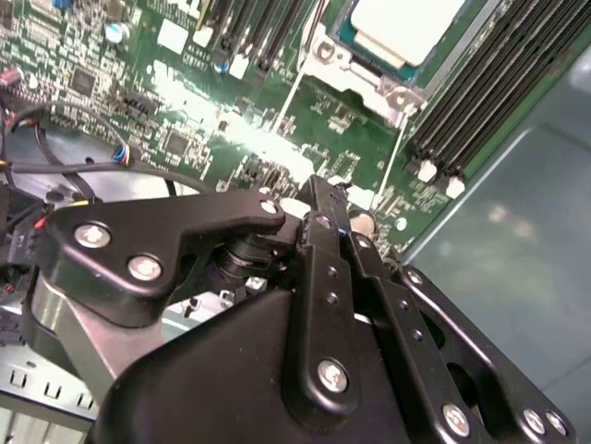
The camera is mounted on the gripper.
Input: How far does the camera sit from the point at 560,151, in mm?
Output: Roughly 172mm.
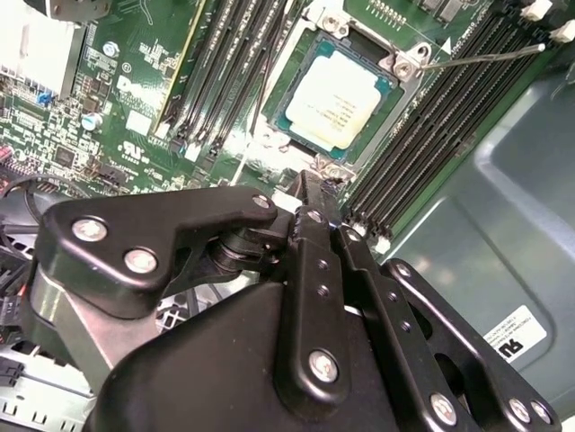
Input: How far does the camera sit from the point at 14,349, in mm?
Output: Roughly 212mm.
